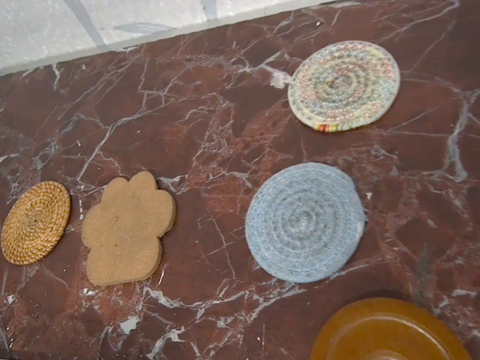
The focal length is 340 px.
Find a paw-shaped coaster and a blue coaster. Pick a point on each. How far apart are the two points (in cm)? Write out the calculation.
Paw-shaped coaster: pixel (130, 219), depth: about 37.9 cm
Blue coaster: pixel (306, 215), depth: about 30.9 cm
Offset in the image plane: about 17.8 cm
Depth offset = 37.9 - 30.9 = 7.0 cm
Total distance = sqrt(offset in the image plane^2 + depth offset^2) = sqrt(17.8^2 + 7.0^2) = 19.1 cm
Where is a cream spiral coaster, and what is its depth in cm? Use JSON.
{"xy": [38, 215], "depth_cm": 43.7}
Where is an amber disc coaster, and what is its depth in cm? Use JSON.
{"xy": [387, 355], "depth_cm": 24.9}
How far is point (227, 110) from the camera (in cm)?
39.8
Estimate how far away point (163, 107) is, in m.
0.439
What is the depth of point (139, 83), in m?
0.473
